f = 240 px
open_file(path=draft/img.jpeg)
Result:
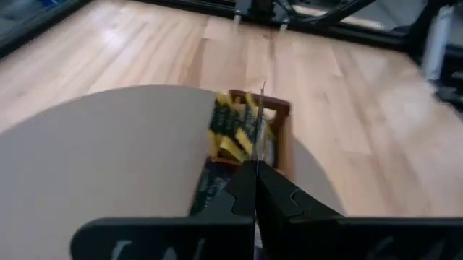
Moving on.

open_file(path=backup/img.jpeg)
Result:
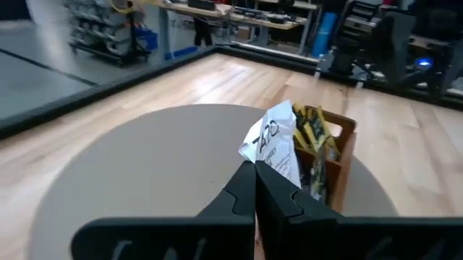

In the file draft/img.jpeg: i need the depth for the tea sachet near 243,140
205 mm
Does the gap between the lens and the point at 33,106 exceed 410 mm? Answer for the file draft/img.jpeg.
No
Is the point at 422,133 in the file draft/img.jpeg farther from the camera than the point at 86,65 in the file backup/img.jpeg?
No
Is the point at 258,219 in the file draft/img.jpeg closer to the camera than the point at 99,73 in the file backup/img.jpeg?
Yes
